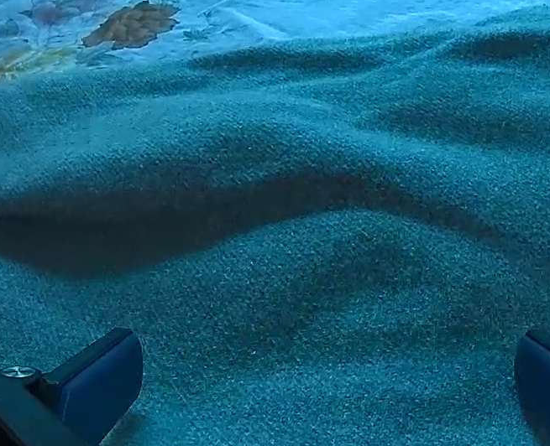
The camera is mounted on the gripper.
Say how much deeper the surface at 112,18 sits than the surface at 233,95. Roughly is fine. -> 14 centimeters
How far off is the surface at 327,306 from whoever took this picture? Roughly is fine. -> 17 centimeters
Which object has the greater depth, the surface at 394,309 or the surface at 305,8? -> the surface at 305,8
